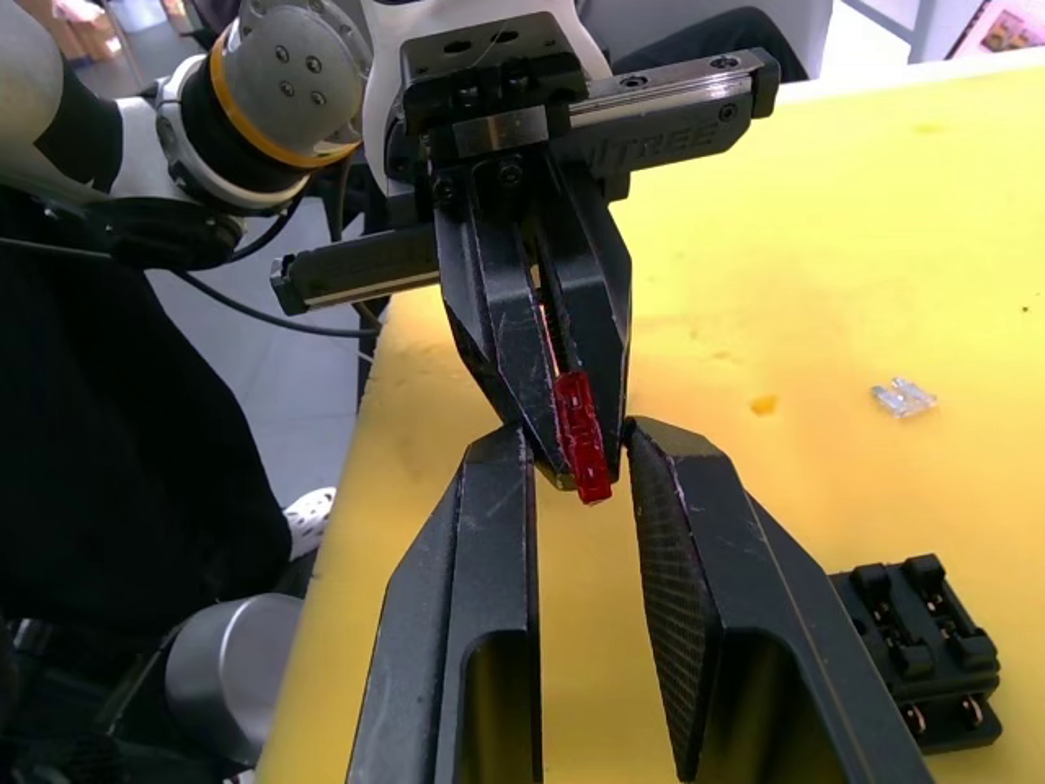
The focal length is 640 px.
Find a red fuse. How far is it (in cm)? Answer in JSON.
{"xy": [578, 423], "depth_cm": 9.3}
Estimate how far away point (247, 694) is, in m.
0.346
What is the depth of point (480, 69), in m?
0.123
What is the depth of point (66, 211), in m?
0.293
